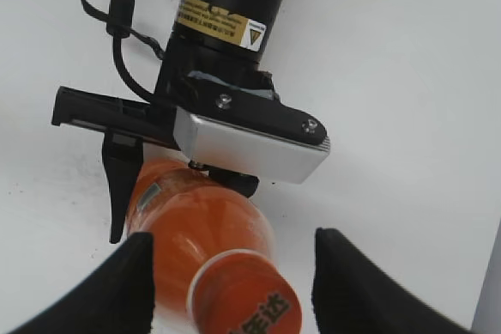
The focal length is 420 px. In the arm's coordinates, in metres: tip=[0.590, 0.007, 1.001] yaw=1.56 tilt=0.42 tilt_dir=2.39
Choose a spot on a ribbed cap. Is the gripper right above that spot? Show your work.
Ribbed cap: at (247, 313)
Spot straight below the gripper: (237, 262)
Offset right in the picture ~ -0.002 m
Offset up in the picture ~ -0.010 m
Picture right, in the arm's axes = (cos(yaw), sin(yaw)) = (cos(1.56), sin(1.56)) = (0.011, 1.000)
Picture up, in the arm's axes = (-sin(yaw), cos(yaw)) = (-1.000, 0.011)
Move = offset right * picture right + offset up * picture up = -0.002 * (0.011, 1.000) + (-0.010) * (-1.000, 0.011) = (0.010, -0.002) m
Goal = tip + move = (0.590, 0.007) + (0.010, -0.002) = (0.600, 0.005) m
Length of the move = sqrt(0.010**2 + (-0.002)**2) = 0.010 m
Lined up (within 0.02 m)? 0.010 < 0.02, so yes
